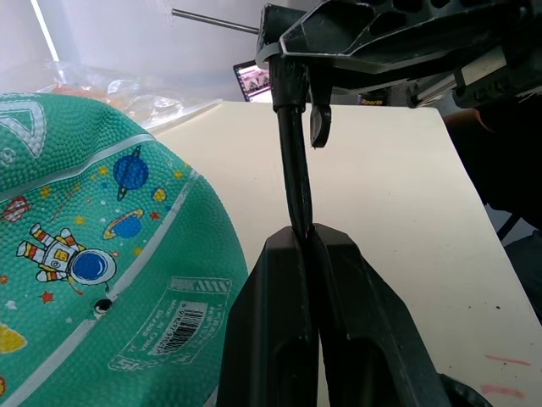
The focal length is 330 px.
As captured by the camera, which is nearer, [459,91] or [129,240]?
[459,91]

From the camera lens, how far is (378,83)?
104 millimetres

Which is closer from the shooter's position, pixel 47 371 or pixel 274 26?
pixel 274 26

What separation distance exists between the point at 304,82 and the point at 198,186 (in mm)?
96

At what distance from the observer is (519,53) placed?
0.091 m

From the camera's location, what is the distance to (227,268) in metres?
0.156

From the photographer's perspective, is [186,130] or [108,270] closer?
[108,270]

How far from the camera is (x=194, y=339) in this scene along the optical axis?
0.435ft

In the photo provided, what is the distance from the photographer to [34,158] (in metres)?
0.122

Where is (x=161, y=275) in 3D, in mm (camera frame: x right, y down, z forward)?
(-49, 32, 151)

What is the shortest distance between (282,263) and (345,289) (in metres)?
0.015

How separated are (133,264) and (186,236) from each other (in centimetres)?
2.7

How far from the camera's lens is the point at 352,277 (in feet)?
0.222

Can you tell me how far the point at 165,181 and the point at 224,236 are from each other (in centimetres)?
3.9

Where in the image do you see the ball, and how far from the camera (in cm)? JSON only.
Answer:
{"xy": [94, 281], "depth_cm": 13.7}

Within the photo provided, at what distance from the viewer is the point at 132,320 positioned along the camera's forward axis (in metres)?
0.134

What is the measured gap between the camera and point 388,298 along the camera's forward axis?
0.065m

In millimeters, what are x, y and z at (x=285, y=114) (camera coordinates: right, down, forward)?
(4, -23, 89)
